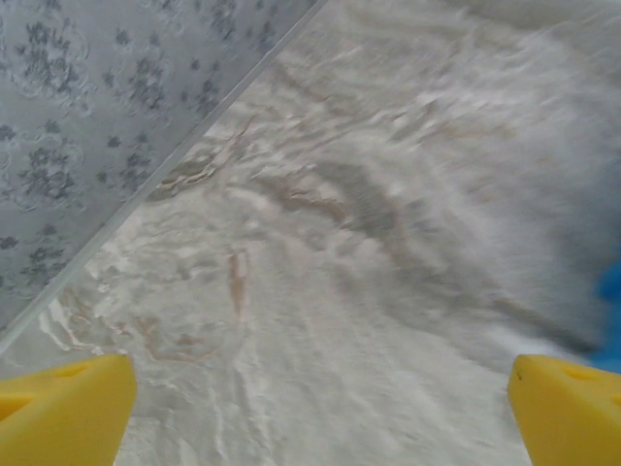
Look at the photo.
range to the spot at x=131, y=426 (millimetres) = 228
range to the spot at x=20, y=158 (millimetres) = 276
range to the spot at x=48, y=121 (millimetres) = 282
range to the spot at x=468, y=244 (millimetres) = 267
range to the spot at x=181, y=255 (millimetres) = 285
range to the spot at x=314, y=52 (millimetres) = 392
